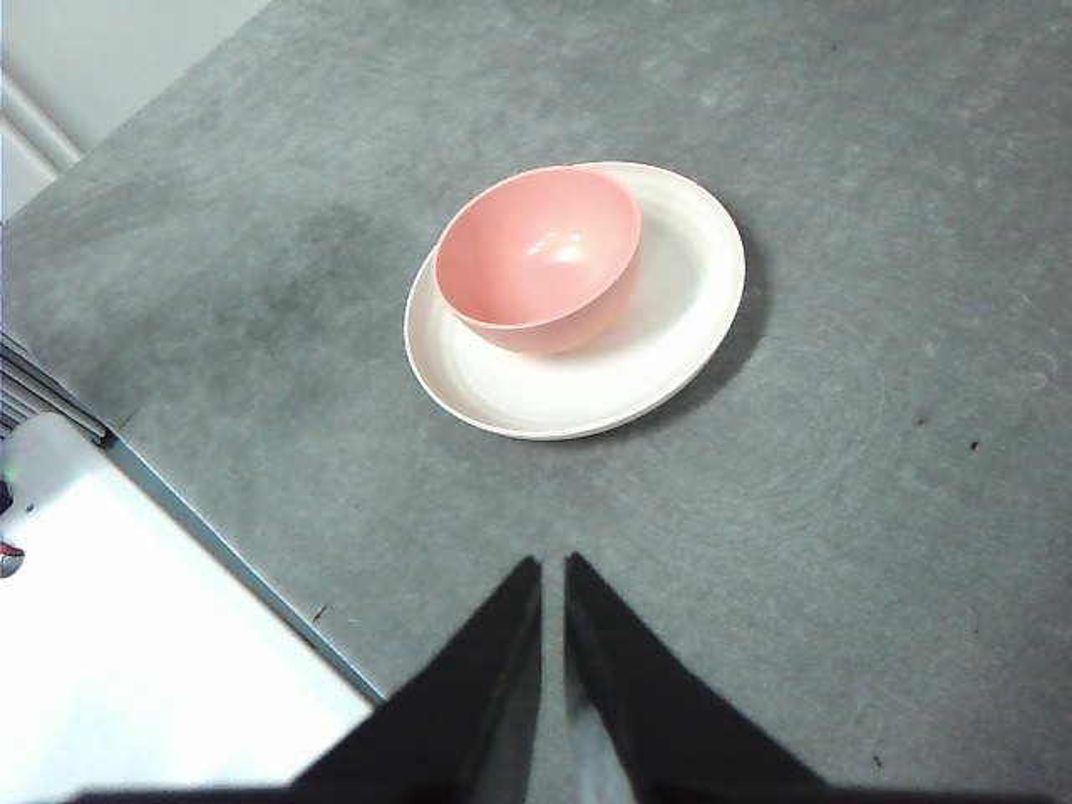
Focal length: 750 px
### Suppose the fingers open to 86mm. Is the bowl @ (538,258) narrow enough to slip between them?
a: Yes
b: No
b

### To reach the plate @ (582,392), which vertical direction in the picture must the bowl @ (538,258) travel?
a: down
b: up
a

